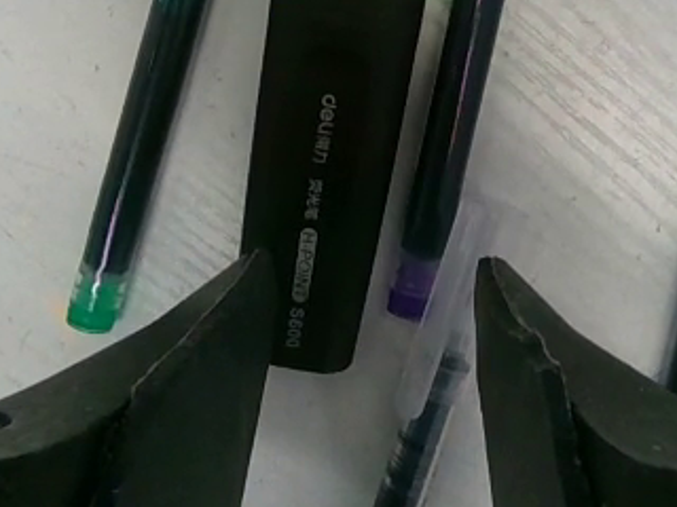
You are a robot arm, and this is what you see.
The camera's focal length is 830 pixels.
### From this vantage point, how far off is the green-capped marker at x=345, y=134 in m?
0.144 m

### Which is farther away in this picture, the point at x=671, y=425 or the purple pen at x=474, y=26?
the purple pen at x=474, y=26

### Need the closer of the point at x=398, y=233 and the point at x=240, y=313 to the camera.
the point at x=240, y=313

